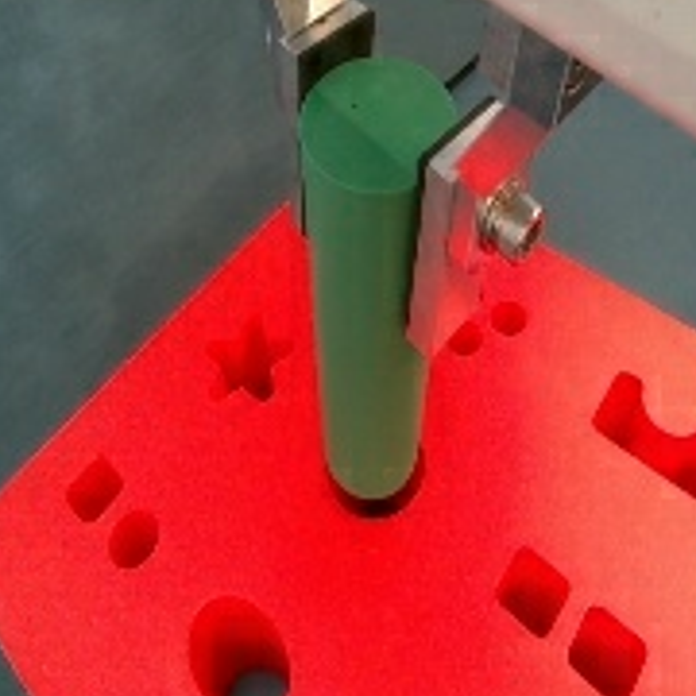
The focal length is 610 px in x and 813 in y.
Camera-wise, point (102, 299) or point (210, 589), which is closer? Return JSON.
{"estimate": "point (210, 589)"}
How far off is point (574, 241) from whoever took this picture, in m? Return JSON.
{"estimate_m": 0.341}
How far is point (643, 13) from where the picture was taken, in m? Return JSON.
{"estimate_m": 0.064}
